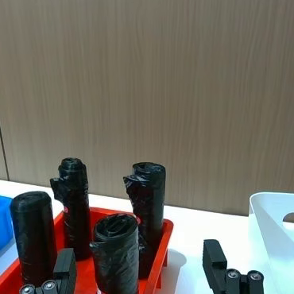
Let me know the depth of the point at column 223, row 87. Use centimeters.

About 54.9 centimeters.

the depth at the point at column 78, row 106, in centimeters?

About 63.5 centimeters.

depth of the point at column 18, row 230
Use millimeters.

About 332 millimeters.

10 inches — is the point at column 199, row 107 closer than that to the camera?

No.

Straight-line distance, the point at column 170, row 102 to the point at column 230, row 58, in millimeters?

About 128 millimeters.

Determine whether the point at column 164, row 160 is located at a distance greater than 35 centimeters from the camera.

Yes.

